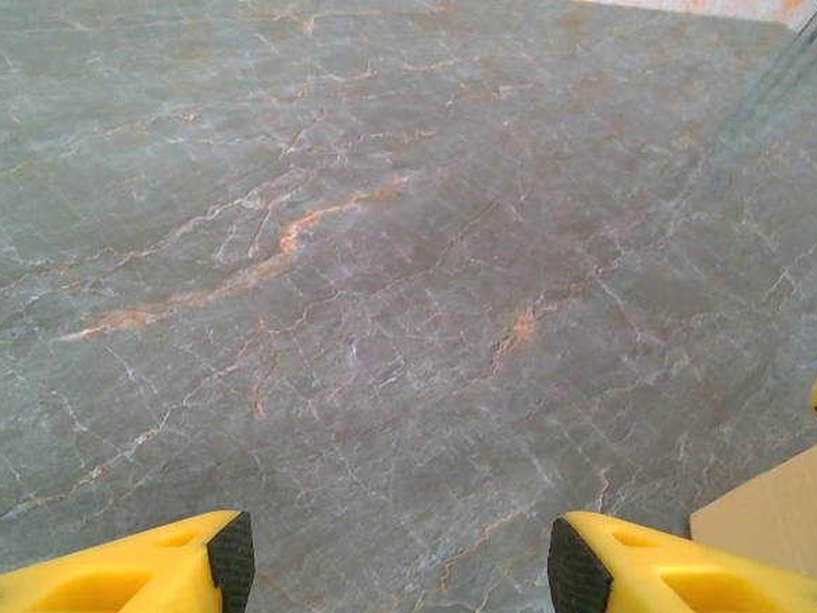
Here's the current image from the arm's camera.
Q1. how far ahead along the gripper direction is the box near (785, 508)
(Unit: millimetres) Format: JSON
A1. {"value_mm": 61}

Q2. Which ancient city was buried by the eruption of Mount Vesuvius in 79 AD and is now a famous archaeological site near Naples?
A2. The city was Pompeii.

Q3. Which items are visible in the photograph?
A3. Two yellow gripper fingers with dark pads, a veined stone-like surface, a tan cardboard-like object, and a small part of a yellow object

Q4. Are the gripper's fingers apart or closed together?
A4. Apart

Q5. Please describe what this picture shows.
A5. The picture shows a grey-green, marble-like surface with pale and rust-coloured veins, viewed between two yellow gripper fingers, with part of a tan, cardboard-like object at the right edge.

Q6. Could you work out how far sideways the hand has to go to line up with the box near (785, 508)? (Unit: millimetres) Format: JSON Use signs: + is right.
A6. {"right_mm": 119}

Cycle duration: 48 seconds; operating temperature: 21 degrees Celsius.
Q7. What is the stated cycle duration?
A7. 48 seconds

